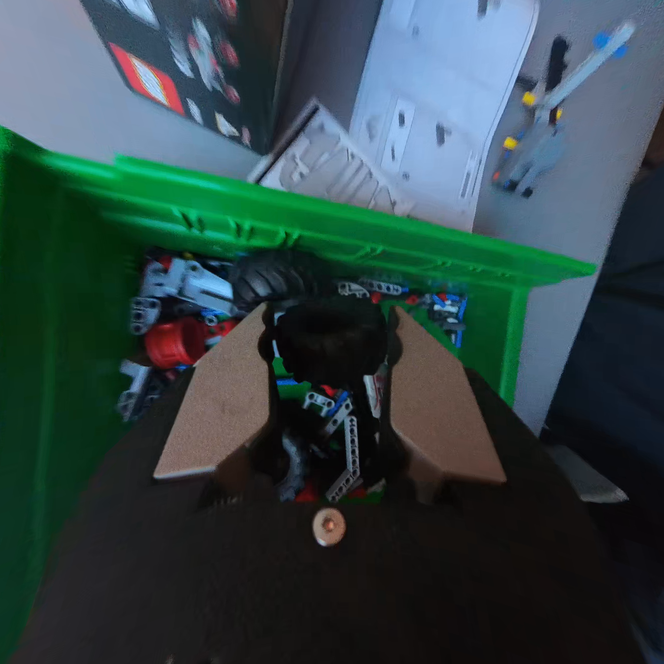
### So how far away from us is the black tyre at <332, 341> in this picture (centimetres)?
12.0 cm

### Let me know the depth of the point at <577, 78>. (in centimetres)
21.1 cm

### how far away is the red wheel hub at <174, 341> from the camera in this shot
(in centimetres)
16.7 cm

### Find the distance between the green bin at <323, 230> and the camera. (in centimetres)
13.6 cm

